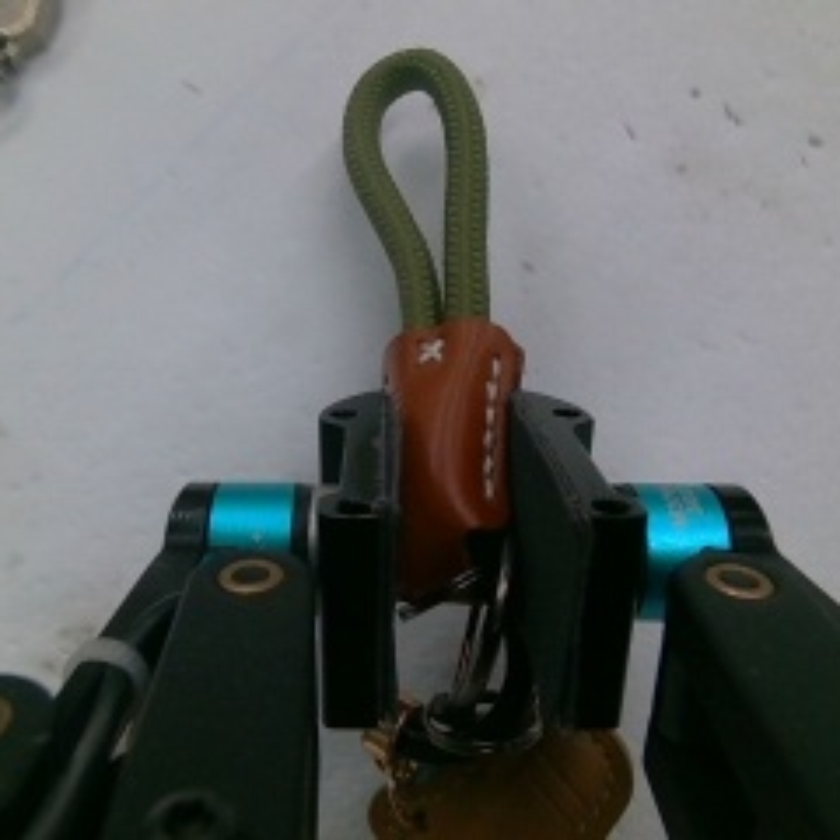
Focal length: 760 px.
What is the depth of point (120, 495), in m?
0.133
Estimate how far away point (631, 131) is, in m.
0.153
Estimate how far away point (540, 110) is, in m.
0.157
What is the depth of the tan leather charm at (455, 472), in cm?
9.4
